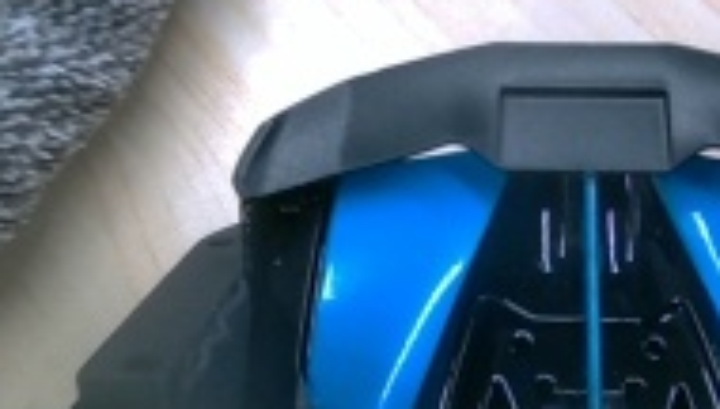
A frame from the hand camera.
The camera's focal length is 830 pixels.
Prompt: Depth of the blue-and-black toy car at (x=581, y=391) from the viewer? [cm]
Response: I'd say 6.4 centimeters.

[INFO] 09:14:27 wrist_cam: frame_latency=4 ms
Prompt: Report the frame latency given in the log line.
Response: The frame latency is 4 ms.

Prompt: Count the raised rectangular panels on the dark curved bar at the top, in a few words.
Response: One panel

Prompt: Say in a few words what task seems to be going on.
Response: Unclear; no action is visible

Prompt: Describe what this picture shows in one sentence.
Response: A close-up shows a glossy blue and black plastic object, possibly part of a toy vehicle, on a light wood-grain surface with a fuzzy grey textile in the upper left corner.

